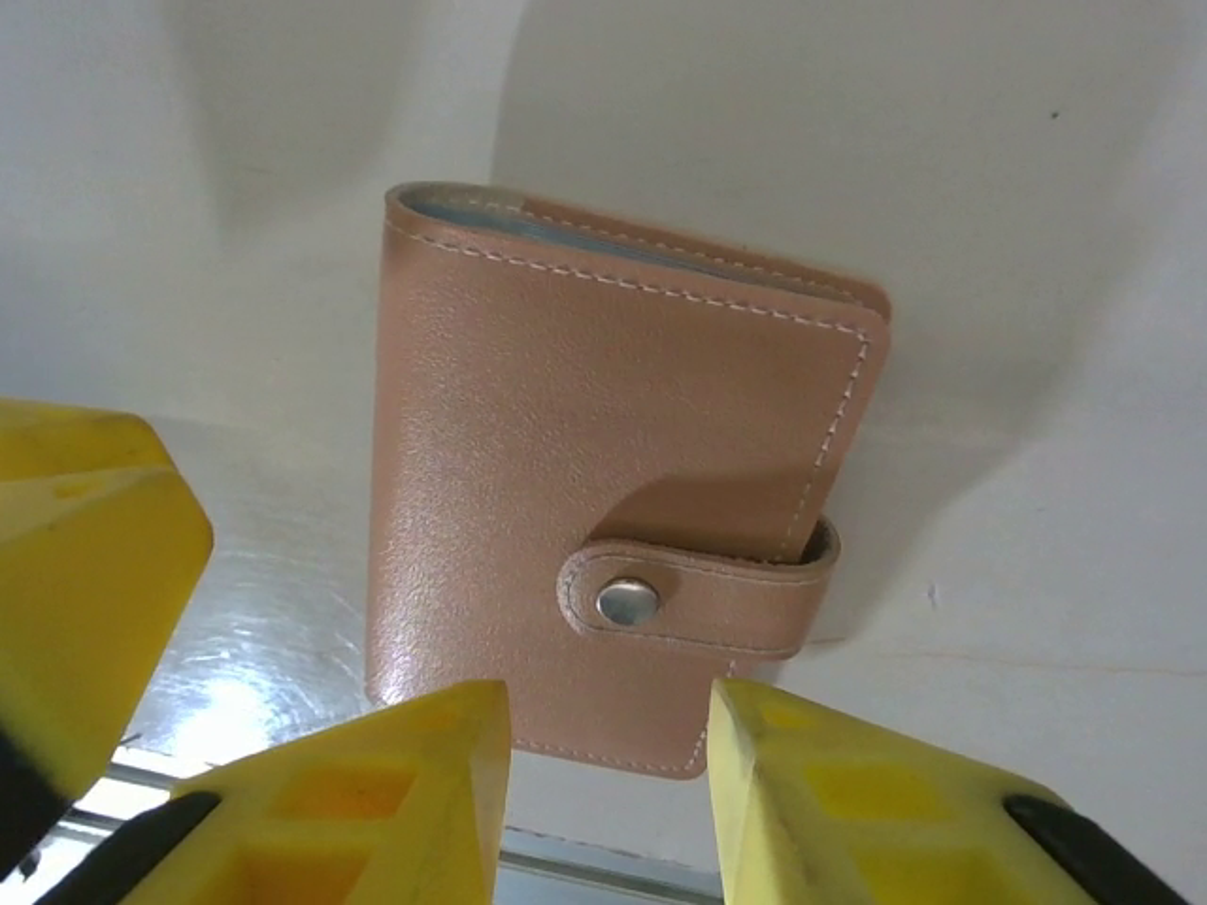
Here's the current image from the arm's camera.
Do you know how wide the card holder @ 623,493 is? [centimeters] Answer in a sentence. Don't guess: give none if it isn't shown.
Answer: Edge to edge, the card holder @ 623,493 spans 7.8 centimeters.
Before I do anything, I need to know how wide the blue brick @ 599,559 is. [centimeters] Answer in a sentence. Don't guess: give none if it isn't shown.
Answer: none
